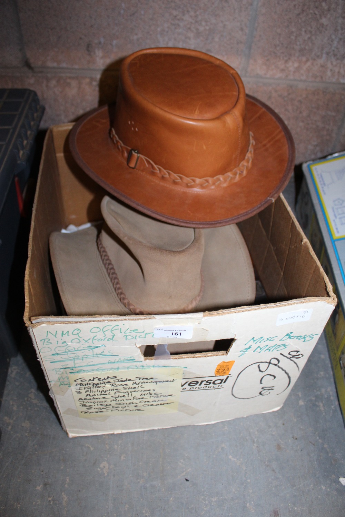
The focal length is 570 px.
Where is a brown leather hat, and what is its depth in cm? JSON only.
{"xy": [186, 141], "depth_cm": 68.6}
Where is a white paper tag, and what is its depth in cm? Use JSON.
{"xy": [174, 332], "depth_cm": 63.6}
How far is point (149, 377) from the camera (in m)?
0.694
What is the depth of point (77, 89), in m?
1.008
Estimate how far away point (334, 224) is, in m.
0.870
